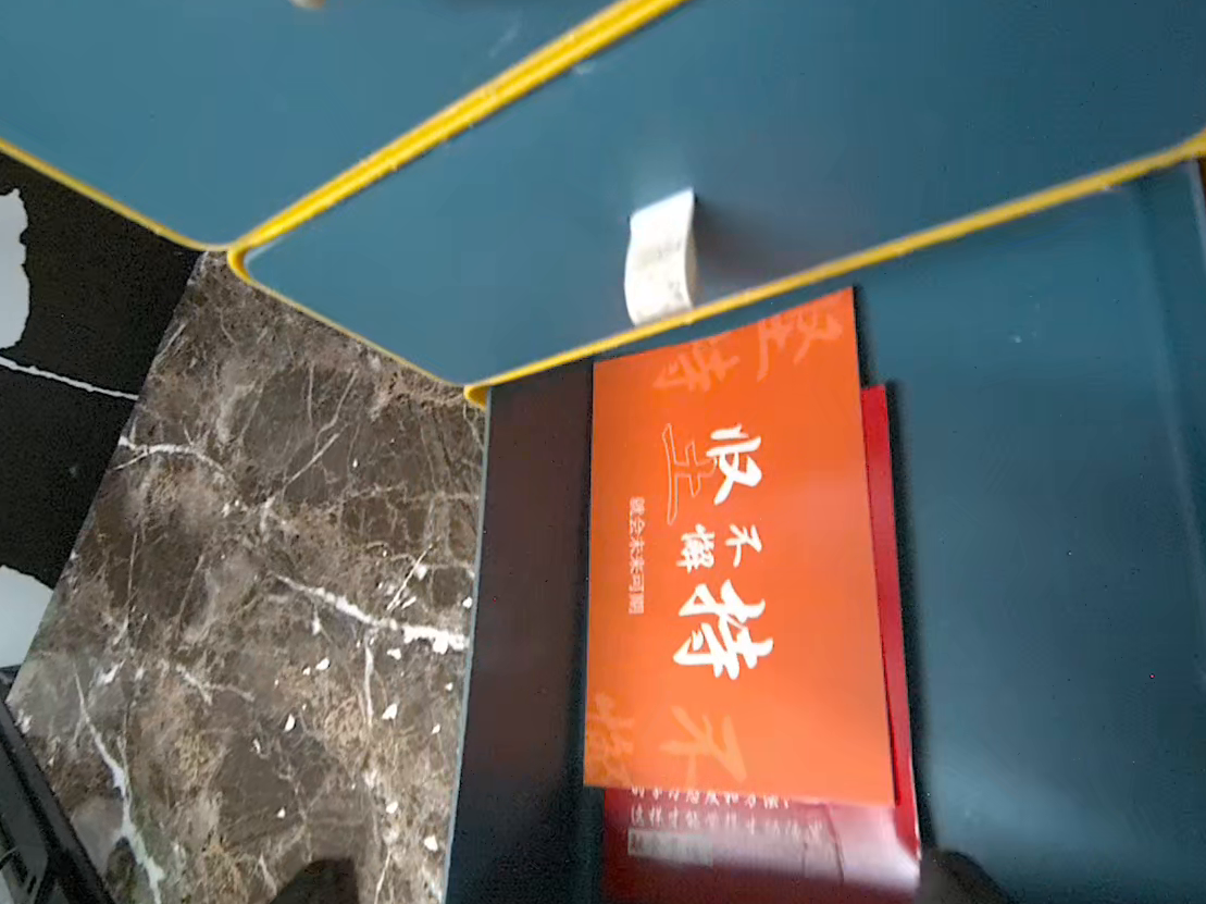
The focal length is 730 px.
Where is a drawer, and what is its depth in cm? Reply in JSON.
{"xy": [994, 40], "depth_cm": 11.2}
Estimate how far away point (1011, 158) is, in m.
0.133
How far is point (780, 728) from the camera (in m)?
0.214
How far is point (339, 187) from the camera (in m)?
0.140
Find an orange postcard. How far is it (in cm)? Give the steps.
Position in the image: (733, 653)
Edges: (591, 547), (872, 547)
Span in pixels = 872 - 591 = 281 px
Physical span ≈ 9.6 cm
Depth = focal length · physical span / span in pixels = 730 · 9.6 / 281 = 24.9 cm
